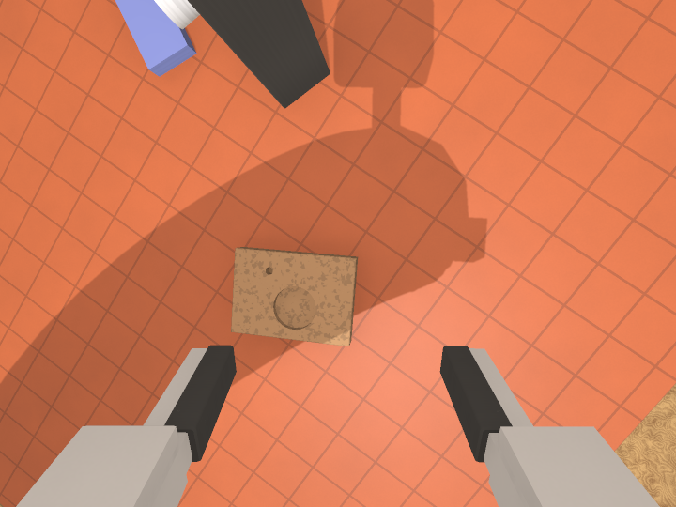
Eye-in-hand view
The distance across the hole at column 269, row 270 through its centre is 0.5 centimeters.
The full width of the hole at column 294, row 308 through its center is 2.6 centimeters.
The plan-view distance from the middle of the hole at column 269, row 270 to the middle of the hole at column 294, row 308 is 2.7 centimeters.
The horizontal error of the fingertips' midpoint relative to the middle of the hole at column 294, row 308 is 3.8 centimeters.
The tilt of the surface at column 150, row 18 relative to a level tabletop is 0 degrees.
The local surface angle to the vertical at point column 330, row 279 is 90 degrees.
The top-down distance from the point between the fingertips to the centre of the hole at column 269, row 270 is 5.7 centimeters.
